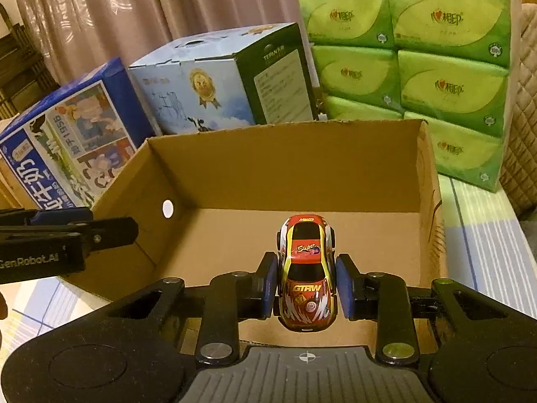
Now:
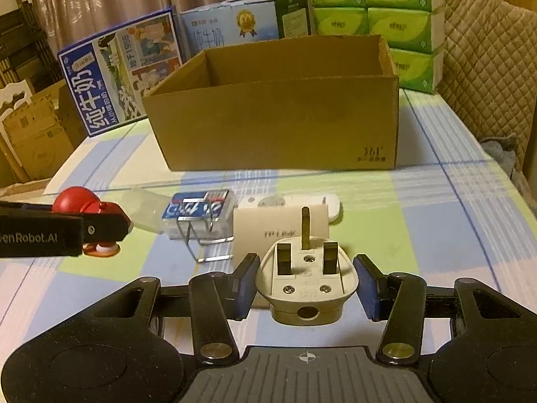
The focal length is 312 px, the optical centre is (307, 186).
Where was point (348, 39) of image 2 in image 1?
[363, 127]
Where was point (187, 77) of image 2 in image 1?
[121, 198]
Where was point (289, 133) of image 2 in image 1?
hidden
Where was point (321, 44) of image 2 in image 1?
[320, 135]
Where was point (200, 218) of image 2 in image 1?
out of view
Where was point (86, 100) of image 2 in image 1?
[39, 190]
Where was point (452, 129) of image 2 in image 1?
[520, 281]
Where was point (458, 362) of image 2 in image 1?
on the gripper
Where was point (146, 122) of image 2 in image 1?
hidden
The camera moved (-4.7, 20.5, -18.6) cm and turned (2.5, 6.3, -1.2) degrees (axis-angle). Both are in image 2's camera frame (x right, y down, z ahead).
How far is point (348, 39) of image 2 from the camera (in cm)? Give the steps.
Same point in image 1: (363, 127)
Lens distortion: too large to triangulate
Depth ≈ 47.6 cm
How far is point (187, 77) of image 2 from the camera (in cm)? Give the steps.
Same point in image 1: (121, 198)
Lens distortion: too large to triangulate
Depth ≈ 47.0 cm
